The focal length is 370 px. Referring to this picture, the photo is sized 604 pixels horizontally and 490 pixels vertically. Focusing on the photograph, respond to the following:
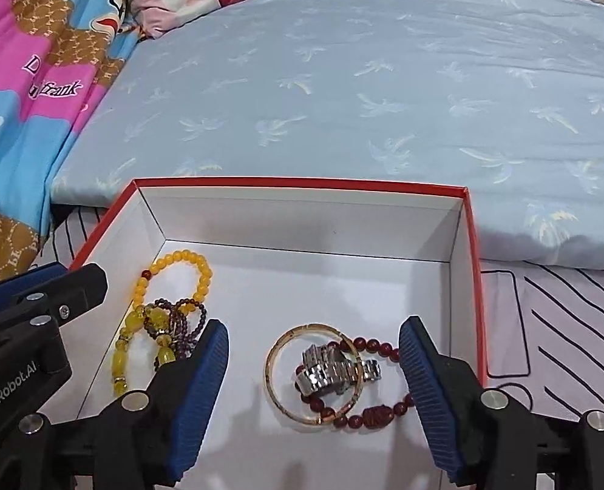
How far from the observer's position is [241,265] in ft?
0.878

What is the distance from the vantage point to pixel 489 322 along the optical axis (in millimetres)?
206

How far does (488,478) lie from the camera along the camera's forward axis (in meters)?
0.053

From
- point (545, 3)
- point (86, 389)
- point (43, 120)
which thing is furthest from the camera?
point (545, 3)

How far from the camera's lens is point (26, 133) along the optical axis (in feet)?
1.167

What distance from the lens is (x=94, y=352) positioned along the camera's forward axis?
22.0 cm

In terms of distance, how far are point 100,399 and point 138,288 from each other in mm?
88

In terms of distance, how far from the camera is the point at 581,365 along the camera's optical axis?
0.171 m

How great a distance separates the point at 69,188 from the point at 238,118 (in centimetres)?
18.5

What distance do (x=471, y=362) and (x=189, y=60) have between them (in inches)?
20.74

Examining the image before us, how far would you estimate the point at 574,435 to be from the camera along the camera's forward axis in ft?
0.200

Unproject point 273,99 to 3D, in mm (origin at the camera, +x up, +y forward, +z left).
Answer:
(147, 359, 29)

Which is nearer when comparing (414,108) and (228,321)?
(228,321)

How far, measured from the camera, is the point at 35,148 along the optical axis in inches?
13.52

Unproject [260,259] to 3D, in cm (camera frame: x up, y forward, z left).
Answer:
(-1.0, 26.9, 3.0)

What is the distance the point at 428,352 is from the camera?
9.6 centimetres

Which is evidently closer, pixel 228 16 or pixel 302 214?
pixel 302 214

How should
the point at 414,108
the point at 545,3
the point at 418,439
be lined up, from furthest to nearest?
1. the point at 545,3
2. the point at 414,108
3. the point at 418,439

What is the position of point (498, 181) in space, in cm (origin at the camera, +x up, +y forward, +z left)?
(4.5, 23.8, -13.9)

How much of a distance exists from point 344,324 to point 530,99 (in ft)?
0.979

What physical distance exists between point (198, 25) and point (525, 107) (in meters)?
0.613

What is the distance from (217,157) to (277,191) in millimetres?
98

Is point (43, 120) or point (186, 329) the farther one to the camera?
point (43, 120)
